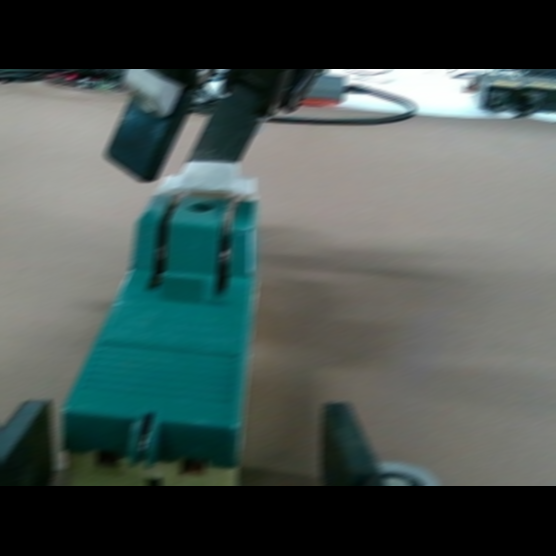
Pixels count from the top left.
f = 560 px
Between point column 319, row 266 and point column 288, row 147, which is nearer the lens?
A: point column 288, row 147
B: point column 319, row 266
B
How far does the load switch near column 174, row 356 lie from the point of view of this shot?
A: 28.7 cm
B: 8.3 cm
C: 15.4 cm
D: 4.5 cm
C
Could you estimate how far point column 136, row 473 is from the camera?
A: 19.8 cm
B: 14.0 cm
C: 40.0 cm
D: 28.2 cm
B
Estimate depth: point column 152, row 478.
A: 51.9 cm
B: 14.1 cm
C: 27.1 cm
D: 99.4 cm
B
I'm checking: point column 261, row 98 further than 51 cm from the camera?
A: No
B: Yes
A
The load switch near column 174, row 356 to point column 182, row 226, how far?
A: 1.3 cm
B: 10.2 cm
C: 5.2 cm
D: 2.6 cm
C
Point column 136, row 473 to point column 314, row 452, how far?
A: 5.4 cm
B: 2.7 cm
A
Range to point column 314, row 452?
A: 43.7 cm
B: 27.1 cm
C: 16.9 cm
C
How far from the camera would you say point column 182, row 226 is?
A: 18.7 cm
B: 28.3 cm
A
